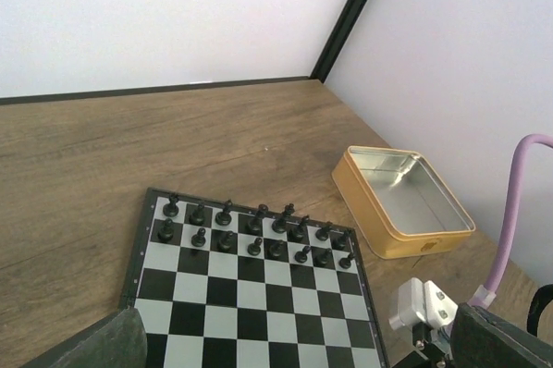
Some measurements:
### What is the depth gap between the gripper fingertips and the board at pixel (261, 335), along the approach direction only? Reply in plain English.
The fingertips would come level with the board after a forward move of 0.194 m.

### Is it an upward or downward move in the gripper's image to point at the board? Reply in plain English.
In image space, the end effector points at the board after moving down.

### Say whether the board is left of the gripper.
Yep.

